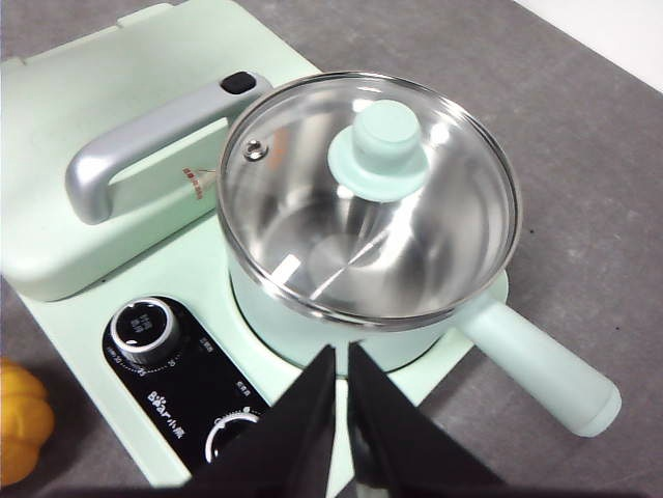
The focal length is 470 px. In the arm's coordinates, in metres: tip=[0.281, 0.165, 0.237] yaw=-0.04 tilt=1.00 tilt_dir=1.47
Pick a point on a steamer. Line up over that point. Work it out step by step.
Steamer: at (311, 334)
Going straight down, the gripper lands at: (307, 492)
Offset right in the picture ≈ -0.006 m
Offset up in the picture ≈ 0.051 m
Picture right, in the arm's axes = (cos(yaw), sin(yaw)) = (cos(-0.04), sin(-0.04)) = (0.999, -0.040)
Picture up, in the arm's axes = (-sin(yaw), cos(yaw)) = (0.040, 0.999)
Move = offset right · picture right + offset up · picture up = -0.006 · (0.999, -0.040) + 0.051 · (0.040, 0.999) = (-0.004, 0.051) m
New position = tip + move = (0.281, 0.165) + (-0.004, 0.051) = (0.277, 0.216) m
Length of the move = √((-0.004)² + 0.051²) = 0.051 m
Lined up before the move (within 0.02 m)? 0.051 ≥ 0.02, so no
